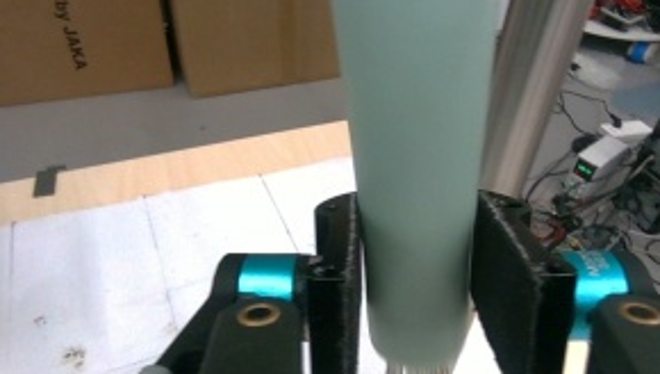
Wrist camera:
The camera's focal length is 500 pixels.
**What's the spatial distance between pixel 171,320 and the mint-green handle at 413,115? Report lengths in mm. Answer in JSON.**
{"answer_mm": 399}

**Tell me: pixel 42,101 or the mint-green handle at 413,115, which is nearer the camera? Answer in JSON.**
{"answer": "mint-green handle at 413,115"}

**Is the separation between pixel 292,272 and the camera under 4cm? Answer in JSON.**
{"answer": false}

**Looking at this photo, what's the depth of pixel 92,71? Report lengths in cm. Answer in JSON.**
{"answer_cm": 188.3}

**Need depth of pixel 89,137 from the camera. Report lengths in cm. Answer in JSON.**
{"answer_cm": 173.9}

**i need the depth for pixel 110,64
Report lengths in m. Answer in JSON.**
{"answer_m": 1.897}

